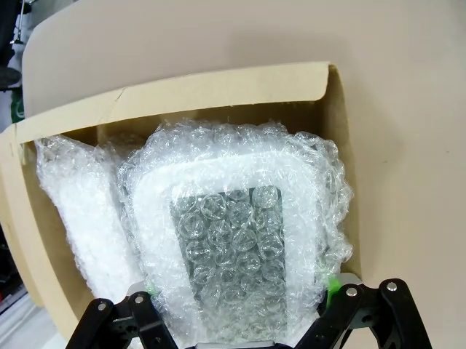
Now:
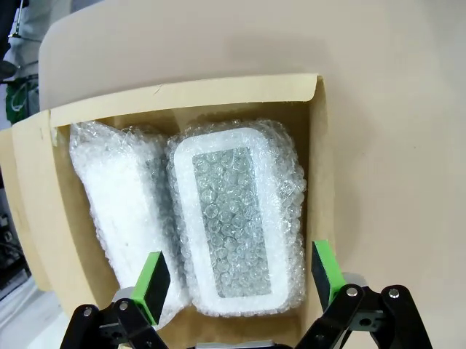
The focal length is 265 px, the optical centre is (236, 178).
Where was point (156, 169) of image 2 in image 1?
hidden
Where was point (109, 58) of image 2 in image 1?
[90, 59]
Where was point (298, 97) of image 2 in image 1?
[304, 95]
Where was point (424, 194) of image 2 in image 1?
[453, 206]
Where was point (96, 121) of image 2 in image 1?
[61, 136]
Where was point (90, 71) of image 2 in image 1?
[71, 75]
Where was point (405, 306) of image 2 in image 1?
on the gripper
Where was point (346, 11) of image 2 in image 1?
out of view
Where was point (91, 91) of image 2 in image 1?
[73, 97]
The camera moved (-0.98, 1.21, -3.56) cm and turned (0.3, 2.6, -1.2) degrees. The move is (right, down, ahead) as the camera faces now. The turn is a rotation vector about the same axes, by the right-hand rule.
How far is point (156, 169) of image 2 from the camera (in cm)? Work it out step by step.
In image 1: hidden, so can't triangulate
Depth by eye ≈ 17.8 cm
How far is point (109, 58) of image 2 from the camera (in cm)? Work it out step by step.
In image 1: (90, 59)
Lens distortion: too large to triangulate
Depth by eye ≈ 22.3 cm
